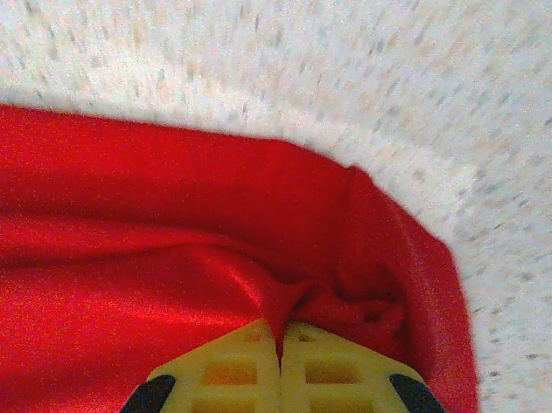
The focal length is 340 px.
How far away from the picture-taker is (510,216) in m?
0.119

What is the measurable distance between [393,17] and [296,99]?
0.138 feet

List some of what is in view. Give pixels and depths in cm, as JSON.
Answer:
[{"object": "shirt", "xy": [283, 303], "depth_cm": 10.1}]

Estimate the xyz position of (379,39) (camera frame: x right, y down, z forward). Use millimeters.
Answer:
(35, -57, 116)

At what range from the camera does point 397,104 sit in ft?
0.386

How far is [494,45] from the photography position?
11.5 centimetres

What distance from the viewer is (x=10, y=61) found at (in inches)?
4.84

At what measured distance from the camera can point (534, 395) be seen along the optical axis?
12.4 cm

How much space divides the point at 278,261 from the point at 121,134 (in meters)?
0.071

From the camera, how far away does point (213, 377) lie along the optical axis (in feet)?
0.227

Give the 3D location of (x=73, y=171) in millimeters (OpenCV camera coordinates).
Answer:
(-74, -13, 124)

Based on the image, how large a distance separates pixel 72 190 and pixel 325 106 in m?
0.097

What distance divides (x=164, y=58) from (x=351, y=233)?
89mm

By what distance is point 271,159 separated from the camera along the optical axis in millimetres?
119

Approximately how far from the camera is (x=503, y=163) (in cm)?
11.8
